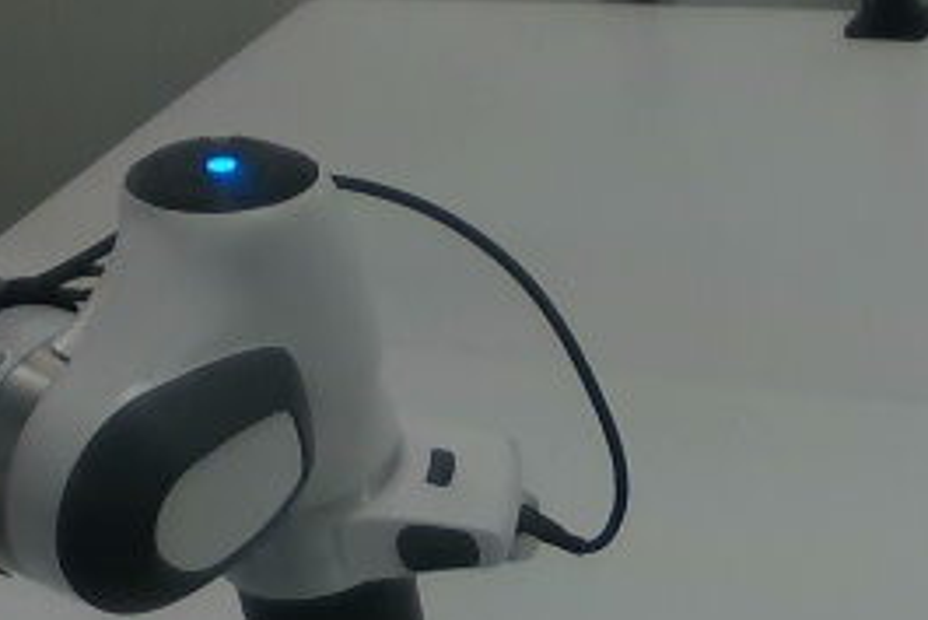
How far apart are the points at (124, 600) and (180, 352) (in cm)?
8.8
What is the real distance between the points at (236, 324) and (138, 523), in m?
0.081
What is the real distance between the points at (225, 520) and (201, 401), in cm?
4.5
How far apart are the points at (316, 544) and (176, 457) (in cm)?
11.7
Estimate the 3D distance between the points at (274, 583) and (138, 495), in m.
0.131
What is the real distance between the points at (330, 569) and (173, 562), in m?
0.110
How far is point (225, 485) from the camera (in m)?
0.738
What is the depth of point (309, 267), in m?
0.761
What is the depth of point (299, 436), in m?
0.766
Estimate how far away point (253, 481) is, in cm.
74.8
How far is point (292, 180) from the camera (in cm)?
75.5
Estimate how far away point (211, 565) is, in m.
0.745
